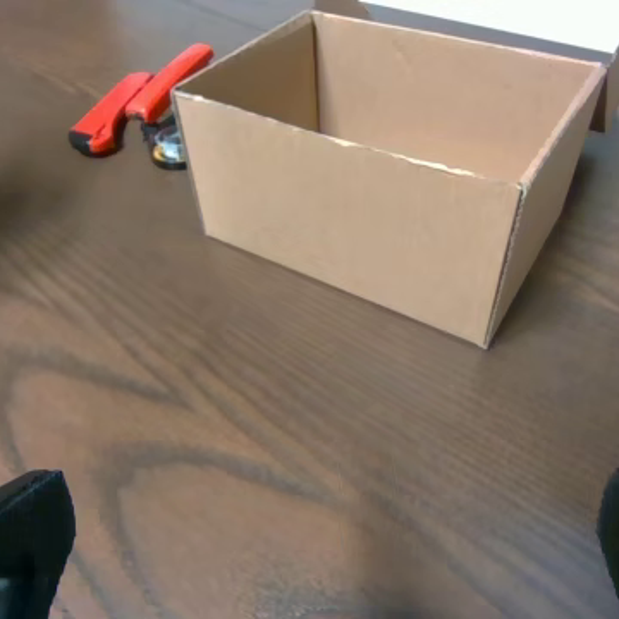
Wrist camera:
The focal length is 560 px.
In the wrist view, how should the gripper be shifted to sit in line with the red utility knife seen at (136, 100) (meters)? Answer in a sentence.

Correction is 0.157 m left and 0.038 m up.

How far does the TCP still need to travel forward to reach the level of the red utility knife seen at (136, 100) (meters)? Tell me briefly.

About 0.393 m, forward only.

